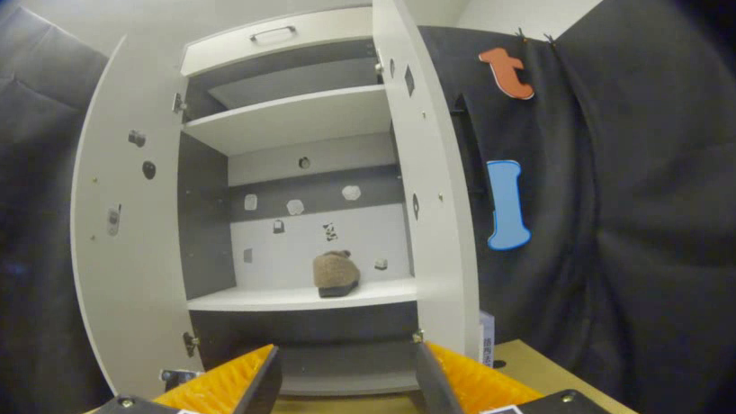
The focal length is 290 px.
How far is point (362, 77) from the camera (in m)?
0.734
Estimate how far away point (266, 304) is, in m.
0.507
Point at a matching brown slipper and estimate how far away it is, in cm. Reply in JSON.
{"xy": [336, 272], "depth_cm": 51.3}
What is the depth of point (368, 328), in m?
0.759
